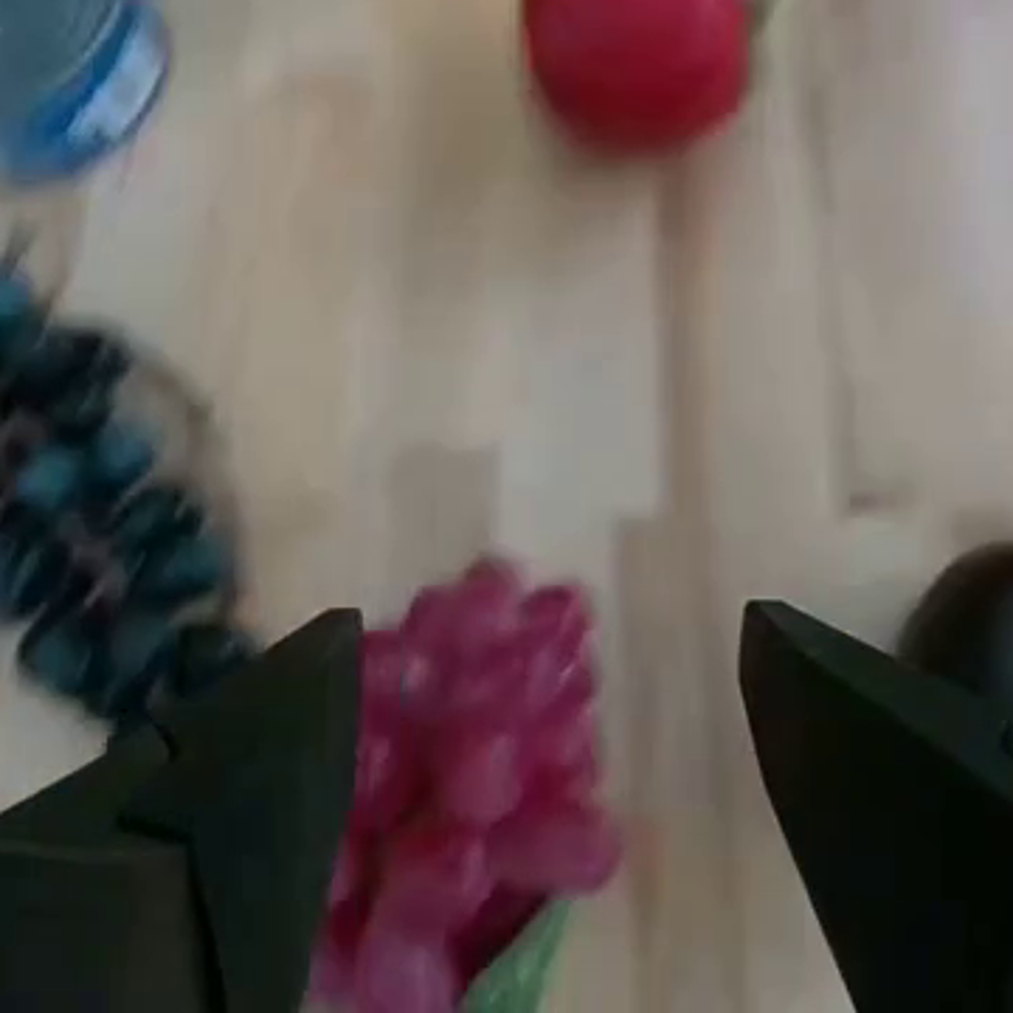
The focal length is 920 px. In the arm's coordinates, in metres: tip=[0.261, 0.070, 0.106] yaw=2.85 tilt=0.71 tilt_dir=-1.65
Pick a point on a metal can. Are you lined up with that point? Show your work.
Metal can: pixel (29, 74)
Spot straight below the gripper: (619, 739)
Offset right in the picture ≈ -0.164 m
Offset up in the picture ≈ 0.190 m
Picture right, in the arm's axes = (cos(yaw), sin(yaw)) = (cos(2.85), sin(2.85)) = (-0.958, 0.287)
Picture up, in the arm's axes = (-sin(yaw), cos(yaw)) = (-0.287, -0.958)
Move = offset right * picture right + offset up * picture up = -0.164 * (-0.958, 0.287) + 0.190 * (-0.287, -0.958) = (0.103, -0.229) m
Goal = tip + move = (0.261, 0.070) + (0.103, -0.229) = (0.364, -0.159) m
Length of the move = sqrt(0.103^2 + (-0.229)^2) = 0.251 m
Lined up (within 0.02 m)? 0.251 >= 0.02, so no
